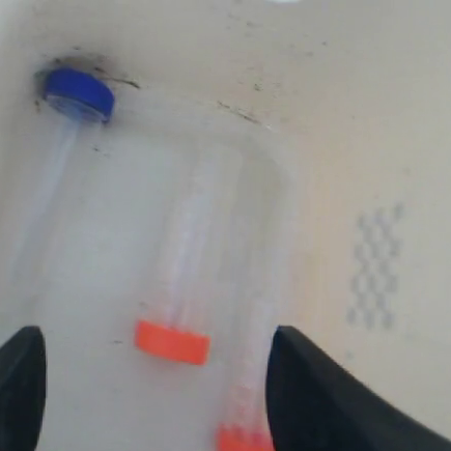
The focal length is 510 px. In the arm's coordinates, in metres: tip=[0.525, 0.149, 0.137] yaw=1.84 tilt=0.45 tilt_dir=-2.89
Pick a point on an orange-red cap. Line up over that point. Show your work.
Orange-red cap: at (162, 341)
Spot straight below the gripper: (153, 318)
Offset right in the picture ≈ 0.004 m
Offset up in the picture ≈ -0.011 m
Picture right, in the arm's axes = (cos(yaw), sin(yaw)) = (cos(1.84), sin(1.84)) = (-0.266, 0.964)
Picture up, in the arm's axes = (-sin(yaw), cos(yaw)) = (-0.964, -0.266)
Move = offset right × picture right + offset up × picture up = 0.004 × (-0.266, 0.964) + (-0.011) × (-0.964, -0.266) = (0.010, 0.007) m
Target = tip + move = (0.525, 0.149) + (0.010, 0.007) = (0.535, 0.156) m
Length of the move = √(0.010² + 0.007²) = 0.012 m
Lined up before the move (within 0.02 m)? 0.012 < 0.02, so yes
